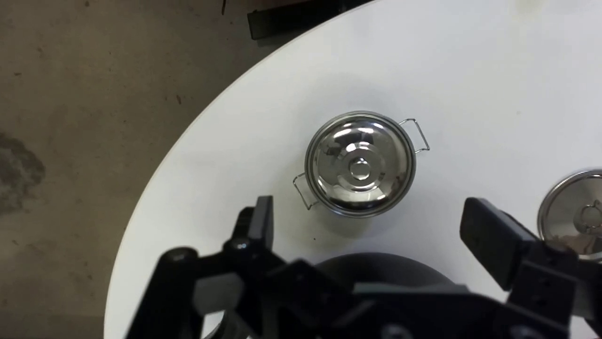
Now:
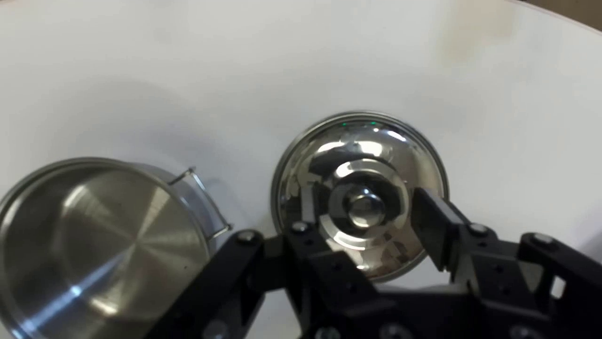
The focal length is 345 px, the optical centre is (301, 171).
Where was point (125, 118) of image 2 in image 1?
[354, 96]
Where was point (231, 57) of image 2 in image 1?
[405, 47]
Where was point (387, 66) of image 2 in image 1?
[495, 26]
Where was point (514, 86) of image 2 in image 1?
[572, 16]
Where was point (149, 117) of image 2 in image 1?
[366, 92]
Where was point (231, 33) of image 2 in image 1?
[402, 34]
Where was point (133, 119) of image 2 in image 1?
[358, 95]
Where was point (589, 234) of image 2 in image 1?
out of view
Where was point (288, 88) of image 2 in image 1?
[440, 54]
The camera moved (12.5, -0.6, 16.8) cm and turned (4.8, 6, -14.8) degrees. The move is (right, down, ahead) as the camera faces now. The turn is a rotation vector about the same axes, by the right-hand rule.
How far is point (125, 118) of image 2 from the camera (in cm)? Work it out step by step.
In image 1: (354, 96)
Lens distortion: small
With the camera's turn undone = (354, 96) rotated by (-4.8, -6, 14.8) degrees = (331, 137)
Parallax in x = 331 - 125 = 206 px
Pixels from centre = 331 - 301 = 30 px
Depth = (focal length * move right - pixels from centre * move ahead) / parallax = (345 * 12.5 - 30 * 16.8) / 206 = (4312.5 - 504) / 206 = 3808.5 / 206 = 18.5 cm
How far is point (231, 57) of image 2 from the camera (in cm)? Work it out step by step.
In image 1: (405, 47)
Lens distortion: small
With the camera's turn undone = (405, 47) rotated by (-4.8, -6, 14.8) degrees = (388, 106)
Parallax in x = 388 - 231 = 157 px
Pixels from centre = 388 - 301 = 87 px
Depth = (focal length * move right - pixels from centre * move ahead) / parallax = (345 * 12.5 - 87 * 16.8) / 157 = (4312.5 - 1461.6) / 157 = 2850.9 / 157 = 18.2 cm
